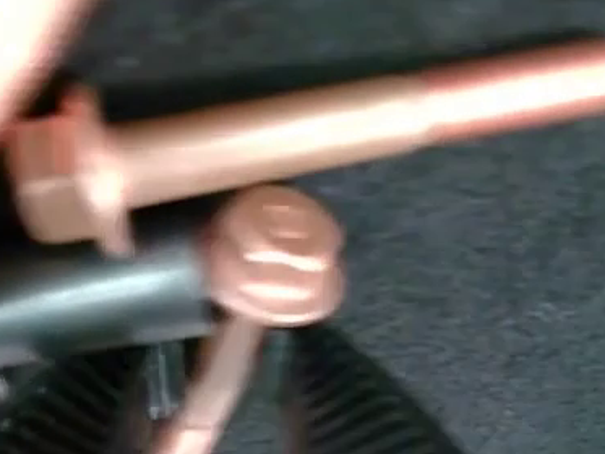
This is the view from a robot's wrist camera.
dist the surface at (197, 75) to the surface at (367, 310) (centimetres) = 6.3
which farther the surface at (130, 354) or the surface at (367, 310) = surface at (367, 310)
depth of the surface at (109, 46) (centimetres) = 10.1
depth reading for the surface at (589, 98) (centimetres) = 10.8
lens-to-surface at (197, 75) distance (centimetres) = 10.5
distance between the surface at (130, 354) and the surface at (589, 98) (centimetres) = 7.9
spatial distance the surface at (46, 352) to the surface at (65, 292) (centimetres) = 1.1
estimated depth of the surface at (46, 352) (centimetres) = 10.1
